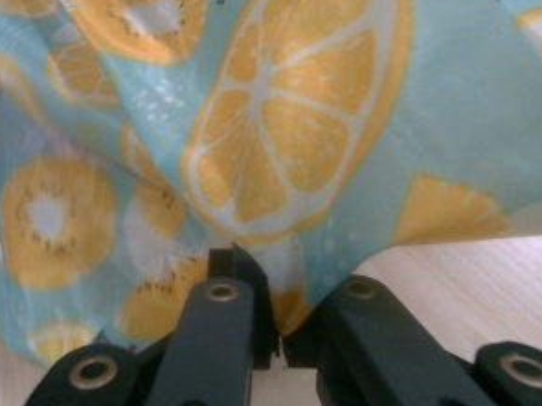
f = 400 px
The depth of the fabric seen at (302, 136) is 2.9 in.
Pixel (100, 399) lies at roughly 1.9 in from the camera.
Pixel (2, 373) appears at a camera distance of 5.9 in.
